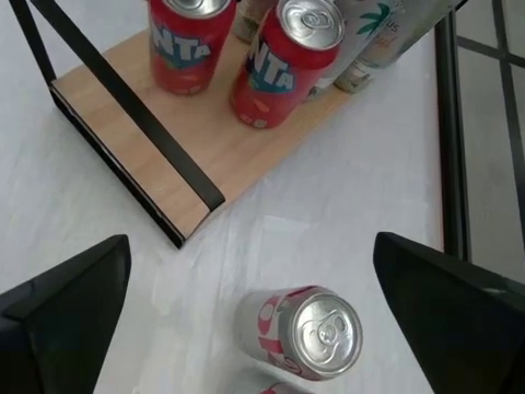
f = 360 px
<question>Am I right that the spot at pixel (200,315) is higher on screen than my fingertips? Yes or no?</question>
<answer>No.</answer>
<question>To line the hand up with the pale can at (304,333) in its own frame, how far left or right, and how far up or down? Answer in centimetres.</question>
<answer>5.0 centimetres to the right, 11.8 centimetres down.</answer>
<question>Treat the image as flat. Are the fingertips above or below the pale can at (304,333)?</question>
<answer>Above.</answer>
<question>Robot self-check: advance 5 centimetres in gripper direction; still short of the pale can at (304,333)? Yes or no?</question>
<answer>Yes.</answer>
